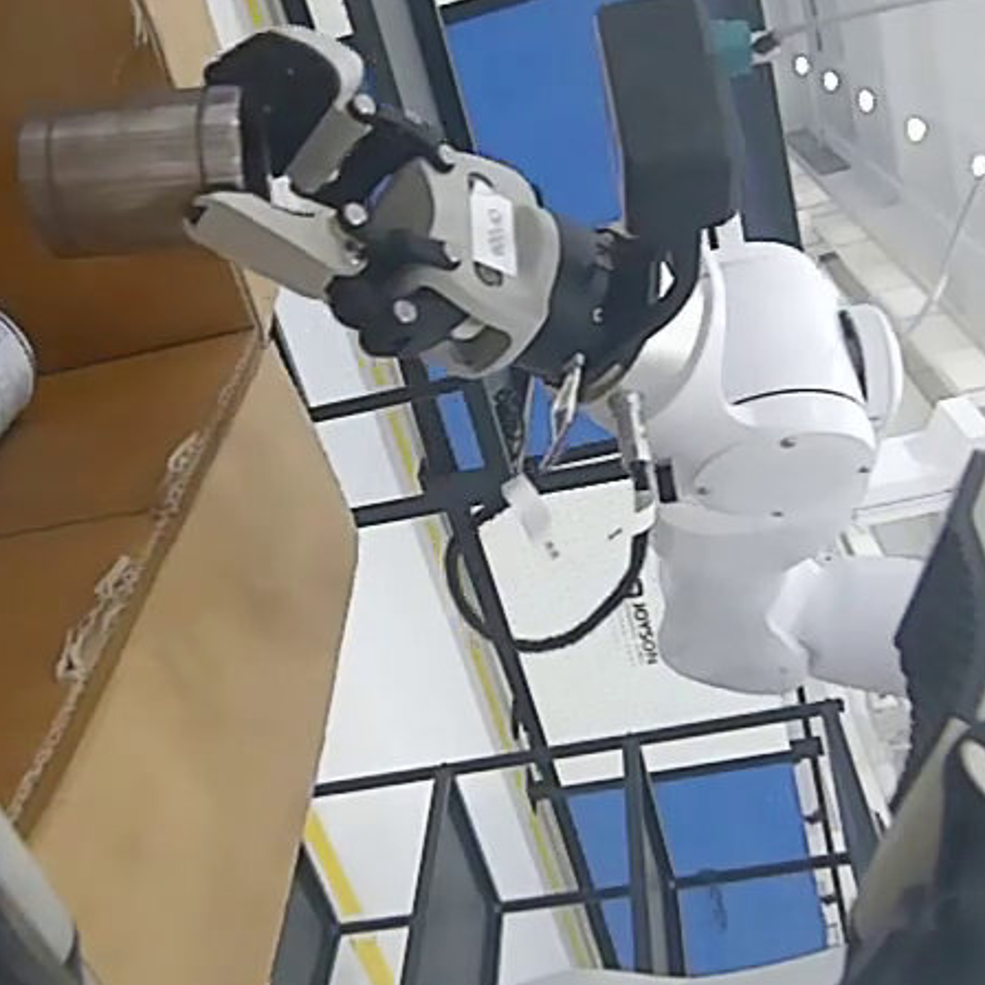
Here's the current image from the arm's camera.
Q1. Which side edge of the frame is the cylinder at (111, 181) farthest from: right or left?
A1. Right.

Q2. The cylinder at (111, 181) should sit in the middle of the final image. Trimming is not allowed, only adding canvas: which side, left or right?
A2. Left.

